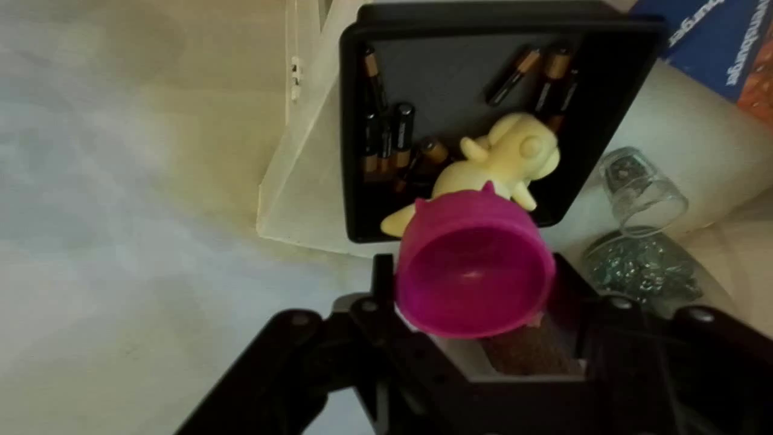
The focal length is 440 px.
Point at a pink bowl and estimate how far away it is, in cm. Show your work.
Position in the image: (476, 266)
Edges: (454, 193), (488, 335)
Span in pixels = √((488 - 454)² + (335 - 193)²) = 146 px
Real span ≈ 5.5 cm
Distance = focal length · real span / span in pixels = 440 · 5.5 / 146 = 16.6 cm
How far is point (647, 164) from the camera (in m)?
0.37
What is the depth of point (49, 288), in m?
0.28
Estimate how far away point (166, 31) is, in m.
0.47
